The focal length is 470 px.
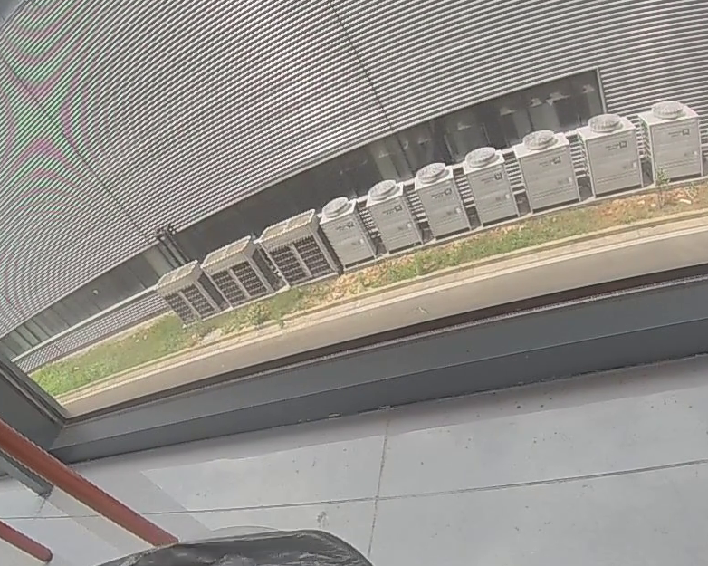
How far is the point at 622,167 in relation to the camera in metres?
0.48

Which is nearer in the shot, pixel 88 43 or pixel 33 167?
pixel 88 43

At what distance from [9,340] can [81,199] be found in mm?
427

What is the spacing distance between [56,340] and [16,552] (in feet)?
1.50

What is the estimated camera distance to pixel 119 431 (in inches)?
30.34

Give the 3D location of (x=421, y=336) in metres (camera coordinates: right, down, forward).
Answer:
(0.089, 0.068, 0.620)

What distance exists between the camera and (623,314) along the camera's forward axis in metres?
0.51

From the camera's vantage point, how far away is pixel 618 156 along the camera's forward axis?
0.47 m

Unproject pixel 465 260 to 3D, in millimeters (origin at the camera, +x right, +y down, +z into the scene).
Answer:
(132, -29, 569)

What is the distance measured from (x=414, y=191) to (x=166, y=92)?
11.49 inches

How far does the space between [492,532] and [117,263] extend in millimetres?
603

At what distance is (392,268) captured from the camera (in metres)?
0.59

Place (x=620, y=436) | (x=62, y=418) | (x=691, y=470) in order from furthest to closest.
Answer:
(x=62, y=418)
(x=620, y=436)
(x=691, y=470)

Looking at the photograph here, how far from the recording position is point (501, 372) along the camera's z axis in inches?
21.60

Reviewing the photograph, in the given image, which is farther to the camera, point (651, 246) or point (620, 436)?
point (651, 246)

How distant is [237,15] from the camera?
0.45 meters

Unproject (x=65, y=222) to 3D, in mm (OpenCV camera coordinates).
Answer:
(-404, -106, 616)

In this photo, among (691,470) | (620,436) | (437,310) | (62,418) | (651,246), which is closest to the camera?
(691,470)

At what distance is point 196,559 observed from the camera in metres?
0.21

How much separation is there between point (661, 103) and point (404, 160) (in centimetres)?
26.8

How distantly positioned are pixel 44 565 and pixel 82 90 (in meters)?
0.78

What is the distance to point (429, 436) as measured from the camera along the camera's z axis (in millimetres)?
546

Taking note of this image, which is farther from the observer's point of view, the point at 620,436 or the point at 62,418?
the point at 62,418
